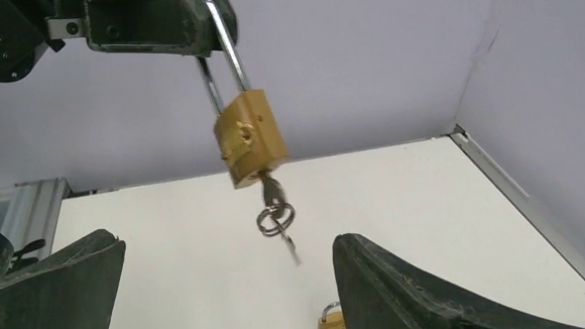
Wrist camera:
Prompt: Compute the lateral displacement of the padlock @ (249, 137) from the center of the fingertips. Measure in centimeters. Reply in plain English.
Response: Looks like 0.8 centimeters to the right.

Prompt: How far from the camera would you say the padlock @ (249, 137) is, in centimeters? Reply in plain English.
Response: Close to 14.8 centimeters.

